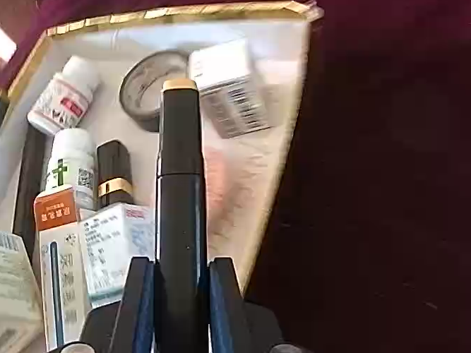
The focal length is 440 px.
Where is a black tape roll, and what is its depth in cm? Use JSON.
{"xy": [166, 64], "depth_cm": 29.8}
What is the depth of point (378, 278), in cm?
18.5
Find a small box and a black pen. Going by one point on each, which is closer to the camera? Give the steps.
Small box: at (225, 77), depth ≈ 21.9 cm
Black pen: at (182, 217), depth ≈ 12.5 cm
Depths: 12.5 < 21.9
Closer to the camera: black pen
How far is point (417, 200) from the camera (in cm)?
19.3
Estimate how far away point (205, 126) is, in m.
0.271
